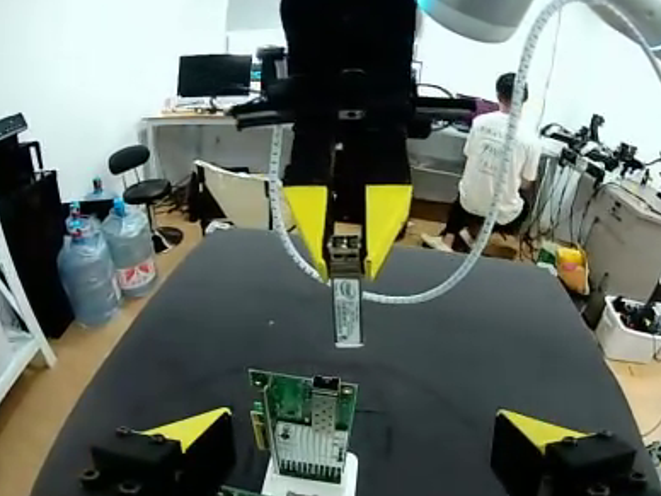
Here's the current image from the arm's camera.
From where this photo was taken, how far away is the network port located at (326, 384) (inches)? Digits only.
7.5
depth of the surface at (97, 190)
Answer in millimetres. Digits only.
1833
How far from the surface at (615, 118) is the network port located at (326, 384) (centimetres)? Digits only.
333.2
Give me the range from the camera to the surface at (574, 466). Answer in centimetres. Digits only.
5.2
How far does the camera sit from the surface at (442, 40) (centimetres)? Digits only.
240.6
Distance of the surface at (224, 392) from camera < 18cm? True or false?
false
